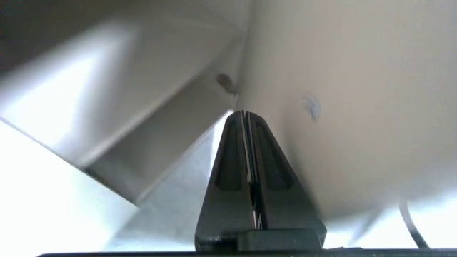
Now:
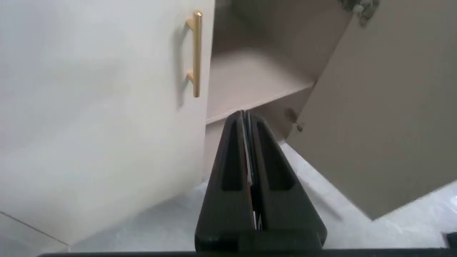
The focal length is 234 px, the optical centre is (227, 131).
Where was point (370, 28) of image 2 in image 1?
out of view
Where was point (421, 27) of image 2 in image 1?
out of view
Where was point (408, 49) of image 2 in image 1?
out of view
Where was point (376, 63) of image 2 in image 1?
out of view
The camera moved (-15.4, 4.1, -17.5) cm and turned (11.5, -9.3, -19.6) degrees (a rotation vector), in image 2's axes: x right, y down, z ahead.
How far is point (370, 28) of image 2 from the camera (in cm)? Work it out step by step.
Match in image 1: out of view, so can't triangulate
Depth ≈ 52.7 cm
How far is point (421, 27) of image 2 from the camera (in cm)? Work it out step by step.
Match in image 1: out of view, so can't triangulate
Depth ≈ 45.3 cm
